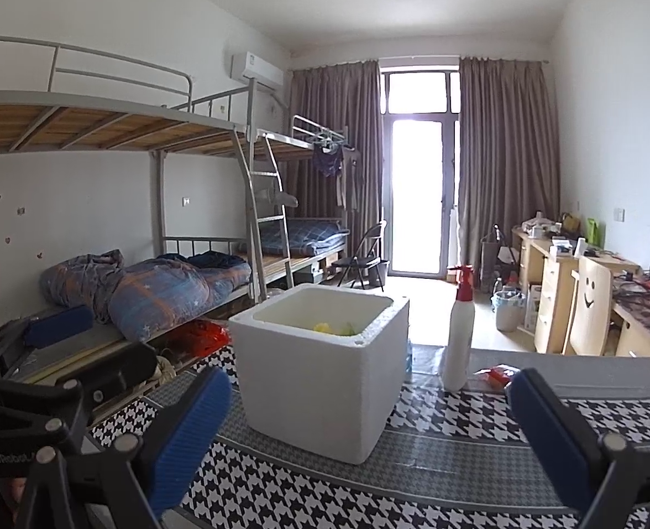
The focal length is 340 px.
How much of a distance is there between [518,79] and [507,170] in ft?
3.68

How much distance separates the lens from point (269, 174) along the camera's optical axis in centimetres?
219.8

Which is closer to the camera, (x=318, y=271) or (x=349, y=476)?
(x=349, y=476)

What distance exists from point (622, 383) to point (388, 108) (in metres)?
4.04

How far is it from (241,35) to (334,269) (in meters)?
2.91

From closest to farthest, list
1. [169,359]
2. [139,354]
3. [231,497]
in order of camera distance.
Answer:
[139,354] → [231,497] → [169,359]

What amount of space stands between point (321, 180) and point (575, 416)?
418.8 centimetres

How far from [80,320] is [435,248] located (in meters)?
4.00

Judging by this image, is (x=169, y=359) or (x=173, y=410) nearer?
(x=173, y=410)

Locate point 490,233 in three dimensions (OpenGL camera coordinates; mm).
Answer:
(1711, 336, -3223)

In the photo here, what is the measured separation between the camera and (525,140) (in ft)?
10.16

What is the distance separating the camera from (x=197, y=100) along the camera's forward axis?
2.20 metres

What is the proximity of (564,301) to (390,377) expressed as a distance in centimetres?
167.7

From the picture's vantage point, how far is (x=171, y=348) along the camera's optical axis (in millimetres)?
1873

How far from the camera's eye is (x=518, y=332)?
7.547 ft

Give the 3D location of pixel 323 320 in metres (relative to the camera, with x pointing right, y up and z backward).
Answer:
(-0.003, -0.081, -0.493)

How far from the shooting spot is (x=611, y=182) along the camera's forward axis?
5.612 feet

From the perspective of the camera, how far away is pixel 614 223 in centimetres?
167.2

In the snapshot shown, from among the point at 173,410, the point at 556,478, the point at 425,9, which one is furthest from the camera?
the point at 425,9

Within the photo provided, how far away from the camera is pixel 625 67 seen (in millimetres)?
1200

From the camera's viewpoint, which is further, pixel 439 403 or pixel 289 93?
pixel 289 93

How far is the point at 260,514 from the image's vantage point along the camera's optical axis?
268mm

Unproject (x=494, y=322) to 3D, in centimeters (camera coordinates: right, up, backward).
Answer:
(140.8, -48.3, -254.9)
